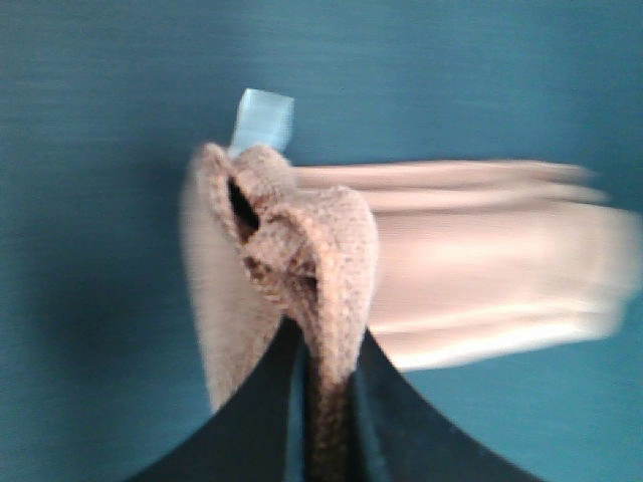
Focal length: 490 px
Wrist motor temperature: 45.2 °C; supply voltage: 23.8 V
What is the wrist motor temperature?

The wrist motor temperature is 45.2 °C.

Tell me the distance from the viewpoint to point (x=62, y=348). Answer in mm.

~208 millimetres.

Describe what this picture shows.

A gripper at the bottom of the view holds a bunched-up piece of pale pink cloth above a dark blue-green surface, with more folded pink cloth lying behind it.

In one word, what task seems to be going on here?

Folding

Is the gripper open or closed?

Closed on the cloth

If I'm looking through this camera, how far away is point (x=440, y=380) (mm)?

~275 millimetres.

